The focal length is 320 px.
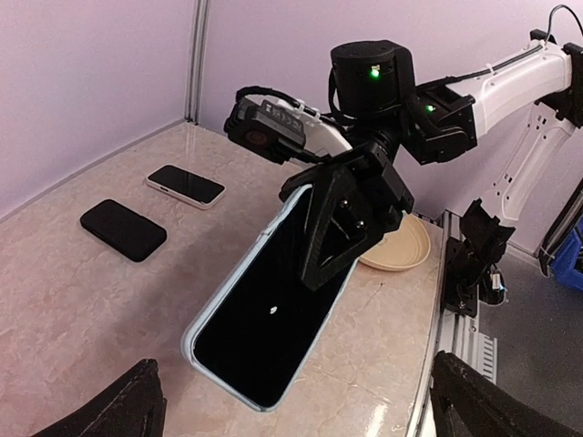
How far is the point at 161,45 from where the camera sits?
2.124ft

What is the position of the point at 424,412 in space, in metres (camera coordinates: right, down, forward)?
(0.165, 0.244, 0.331)

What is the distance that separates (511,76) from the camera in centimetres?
27.1

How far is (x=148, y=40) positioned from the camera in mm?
602

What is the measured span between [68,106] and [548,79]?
77.3cm

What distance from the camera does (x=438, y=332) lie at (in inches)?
17.19

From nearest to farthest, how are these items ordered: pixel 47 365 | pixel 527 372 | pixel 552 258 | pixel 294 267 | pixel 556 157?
1. pixel 294 267
2. pixel 47 365
3. pixel 527 372
4. pixel 556 157
5. pixel 552 258

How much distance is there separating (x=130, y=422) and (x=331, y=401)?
31.5 centimetres

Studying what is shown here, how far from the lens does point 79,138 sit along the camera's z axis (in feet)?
1.809

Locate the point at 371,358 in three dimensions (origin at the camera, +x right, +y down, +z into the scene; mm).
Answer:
(103, 183, 389)

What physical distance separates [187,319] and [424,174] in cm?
60.0

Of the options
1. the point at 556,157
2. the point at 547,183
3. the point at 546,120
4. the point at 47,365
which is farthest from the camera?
the point at 547,183

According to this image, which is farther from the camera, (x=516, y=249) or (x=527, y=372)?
(x=516, y=249)

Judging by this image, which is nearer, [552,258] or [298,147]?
[298,147]

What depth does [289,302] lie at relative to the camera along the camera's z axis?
0.199 meters

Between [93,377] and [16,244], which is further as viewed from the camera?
[16,244]

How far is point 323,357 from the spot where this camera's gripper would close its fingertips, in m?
0.313

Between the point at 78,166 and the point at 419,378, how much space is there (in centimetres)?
73.4

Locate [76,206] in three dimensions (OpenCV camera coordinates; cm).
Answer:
(-38.9, -2.3, 48.9)

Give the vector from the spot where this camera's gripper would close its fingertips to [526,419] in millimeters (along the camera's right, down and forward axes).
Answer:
(52, -5, -44)

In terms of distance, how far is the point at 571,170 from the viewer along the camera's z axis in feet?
1.717

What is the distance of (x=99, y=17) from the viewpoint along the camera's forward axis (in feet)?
1.492

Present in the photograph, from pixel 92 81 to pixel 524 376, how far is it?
94.8 centimetres

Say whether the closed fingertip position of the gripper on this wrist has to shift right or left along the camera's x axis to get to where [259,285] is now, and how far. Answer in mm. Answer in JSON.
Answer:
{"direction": "left", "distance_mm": 21}

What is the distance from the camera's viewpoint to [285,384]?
0.180 meters

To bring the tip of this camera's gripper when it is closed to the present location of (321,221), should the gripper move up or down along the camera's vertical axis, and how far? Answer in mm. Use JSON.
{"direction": "up", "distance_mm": 49}

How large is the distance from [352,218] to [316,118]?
76mm
